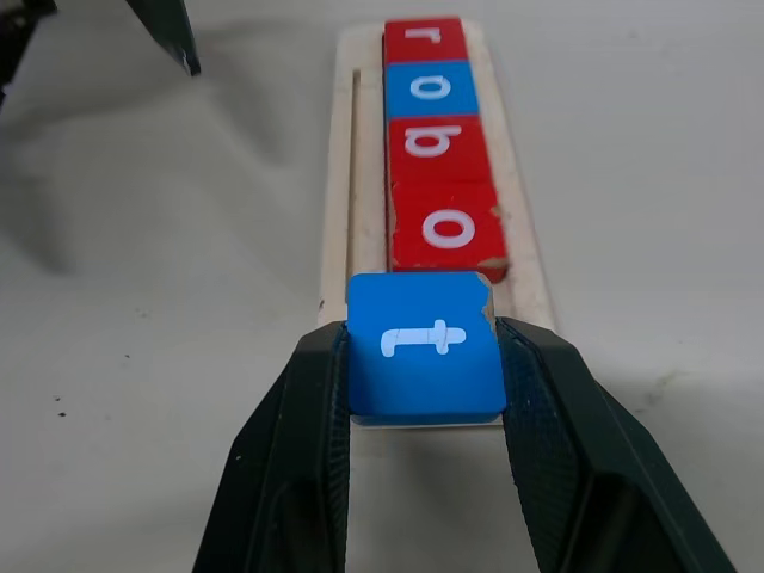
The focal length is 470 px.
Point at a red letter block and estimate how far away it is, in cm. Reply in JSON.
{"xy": [447, 226], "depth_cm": 13.1}
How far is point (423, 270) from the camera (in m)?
0.125
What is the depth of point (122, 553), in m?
0.101
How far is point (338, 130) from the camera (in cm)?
16.6
